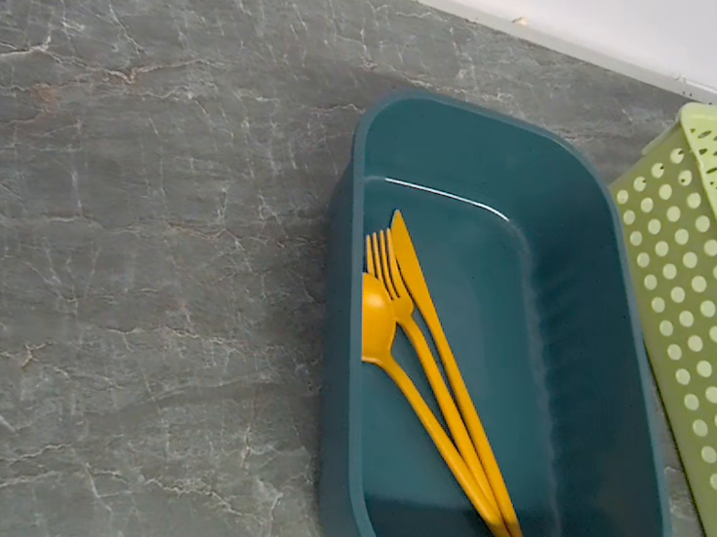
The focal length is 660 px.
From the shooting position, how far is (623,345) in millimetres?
361

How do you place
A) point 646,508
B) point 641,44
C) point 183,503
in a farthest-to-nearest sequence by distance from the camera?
point 641,44, point 646,508, point 183,503

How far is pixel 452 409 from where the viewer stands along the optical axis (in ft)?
1.177

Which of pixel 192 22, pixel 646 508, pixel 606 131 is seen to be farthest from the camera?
pixel 606 131

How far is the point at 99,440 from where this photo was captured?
0.936 ft

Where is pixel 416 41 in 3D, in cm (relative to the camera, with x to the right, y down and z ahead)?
(3.8, -15.0, 48.0)

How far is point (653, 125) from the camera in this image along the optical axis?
1.844ft

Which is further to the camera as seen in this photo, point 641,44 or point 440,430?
point 641,44

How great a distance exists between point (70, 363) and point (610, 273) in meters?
0.288

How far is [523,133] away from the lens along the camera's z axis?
1.270 feet

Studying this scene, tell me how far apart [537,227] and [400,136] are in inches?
4.28

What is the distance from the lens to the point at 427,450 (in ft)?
1.148

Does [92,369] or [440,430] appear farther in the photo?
[440,430]

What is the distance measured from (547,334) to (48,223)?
288 millimetres

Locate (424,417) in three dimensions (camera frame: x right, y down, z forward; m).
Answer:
(0.033, 0.073, 0.348)

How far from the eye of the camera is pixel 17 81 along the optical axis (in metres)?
0.335

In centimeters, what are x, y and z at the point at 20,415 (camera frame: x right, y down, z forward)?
(-15.0, 6.1, 27.5)

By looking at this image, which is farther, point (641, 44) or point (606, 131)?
point (641, 44)

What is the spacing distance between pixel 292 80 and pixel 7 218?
191mm

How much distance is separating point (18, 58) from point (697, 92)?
56.5 cm

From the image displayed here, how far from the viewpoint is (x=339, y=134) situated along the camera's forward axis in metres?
0.416

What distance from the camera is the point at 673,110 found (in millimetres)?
582

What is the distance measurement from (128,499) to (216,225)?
0.140 metres
